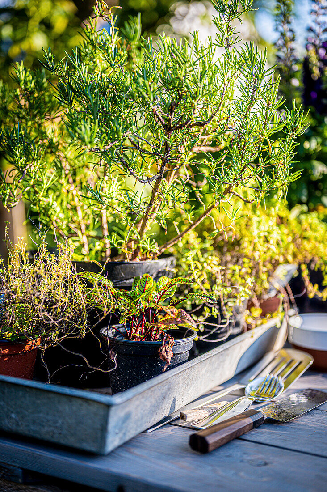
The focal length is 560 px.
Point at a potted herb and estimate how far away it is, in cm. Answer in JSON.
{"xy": [144, 327], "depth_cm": 77.7}
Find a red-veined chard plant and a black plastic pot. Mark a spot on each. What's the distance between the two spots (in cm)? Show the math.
Red-veined chard plant: pixel (145, 307), depth ≈ 76.3 cm
Black plastic pot: pixel (130, 269), depth ≈ 82.9 cm
Difference across the image ≈ 5.5 cm
Depth difference = 82.9 − 76.3 = 6.6 cm
Straight-line distance = √(difference across the image² + depth difference²) = √(5.5² + 6.6²) = 8.6 cm
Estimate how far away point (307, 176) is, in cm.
119.0
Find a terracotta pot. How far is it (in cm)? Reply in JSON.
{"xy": [267, 305], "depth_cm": 106.7}
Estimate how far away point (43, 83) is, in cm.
92.1
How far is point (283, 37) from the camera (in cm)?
121.4
